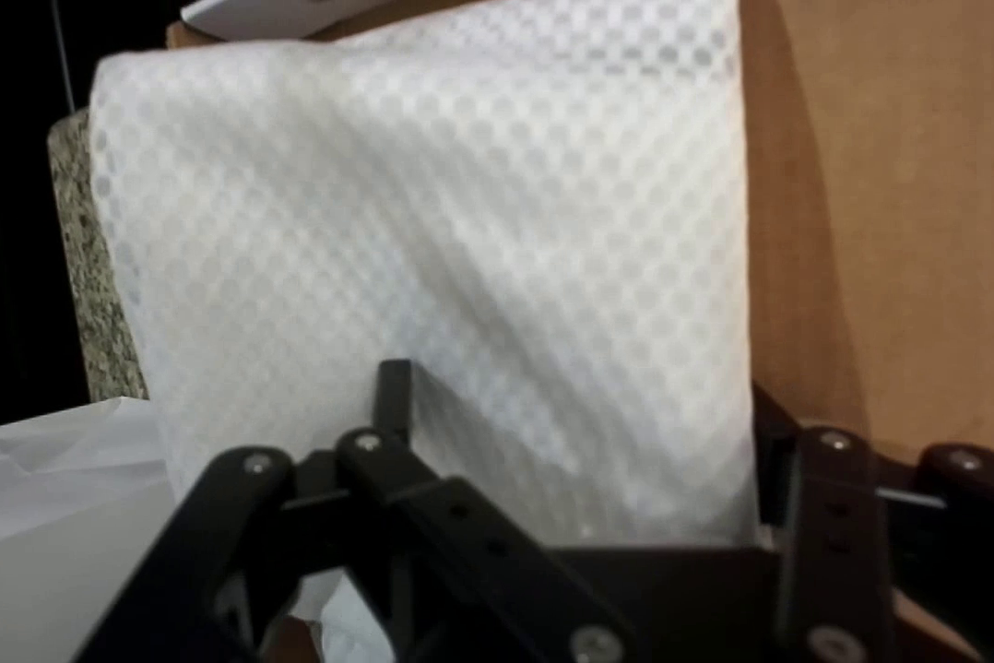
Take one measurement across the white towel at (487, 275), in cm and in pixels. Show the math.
Physical span ≈ 14.0 cm
Edge pixels: (117, 287), (746, 268)
Apparent span = √((746 − 117)² + (287 − 268)²) = 629 px
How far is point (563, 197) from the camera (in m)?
0.126
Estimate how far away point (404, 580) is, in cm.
10.1
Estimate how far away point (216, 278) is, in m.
0.157
